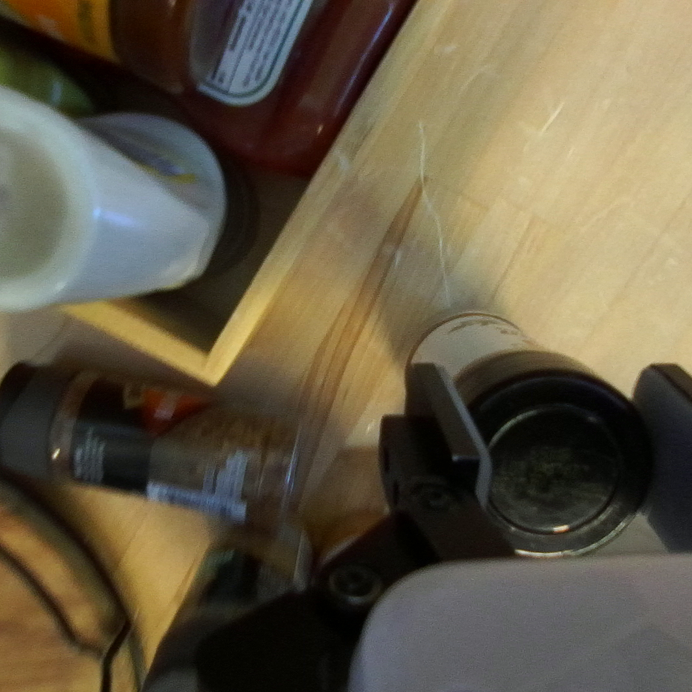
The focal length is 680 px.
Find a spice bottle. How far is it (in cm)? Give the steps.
Pixel: (90, 428)
Edges: (134, 491), (157, 386)
Span in the image = sqrt((157 - 134)^2 + (491 - 386)^2) = 107 px
Actual span ≈ 3.9 cm
Distance from the camera = focal length * actual span / span in the image = 680 * 3.9 / 107 = 24.8 cm
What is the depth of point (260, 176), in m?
0.239
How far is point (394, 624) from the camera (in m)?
0.076
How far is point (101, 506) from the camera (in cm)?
29.7
